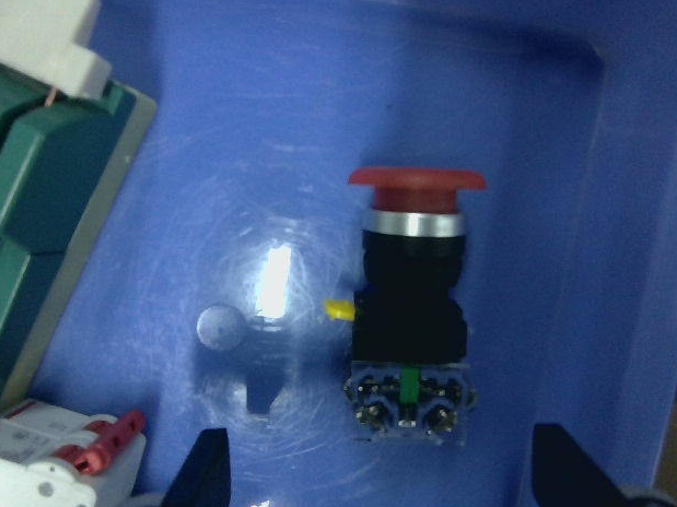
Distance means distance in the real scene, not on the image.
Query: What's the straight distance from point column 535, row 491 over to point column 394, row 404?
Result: 4.9cm
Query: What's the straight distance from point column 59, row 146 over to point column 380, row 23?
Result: 10.0cm
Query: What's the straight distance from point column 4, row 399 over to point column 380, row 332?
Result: 11.8cm
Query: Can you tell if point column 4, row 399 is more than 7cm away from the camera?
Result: yes
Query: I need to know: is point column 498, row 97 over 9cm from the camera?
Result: yes
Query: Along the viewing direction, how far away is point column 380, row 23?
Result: 16.0cm
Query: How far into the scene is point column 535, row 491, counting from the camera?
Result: 14.5cm
